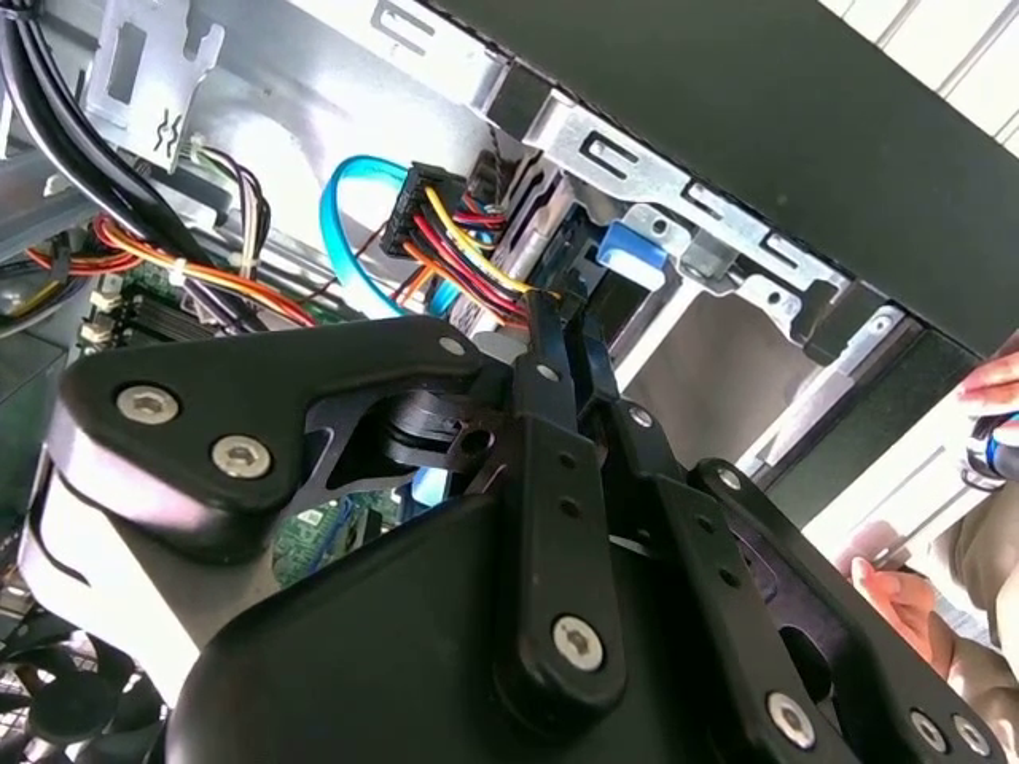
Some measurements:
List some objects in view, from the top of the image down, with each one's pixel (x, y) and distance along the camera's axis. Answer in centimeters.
silver metal bracket: [408, 35], 11.7 cm
silver metal bracket: [142, 85], 22.2 cm
black cable bundle: [37, 89], 16.0 cm
silver metal bracket: [589, 148], 12.9 cm
orange wire bundle: [105, 228], 21.9 cm
blue flat cable: [331, 242], 15.4 cm
blue plastic latch: [631, 255], 14.8 cm
orange wire bundle: [118, 263], 27.1 cm
blue flat cable: [446, 293], 24.3 cm
black cable bundle: [32, 315], 30.4 cm
green circuit board: [311, 540], 39.5 cm
black cooling fan: [109, 713], 32.6 cm

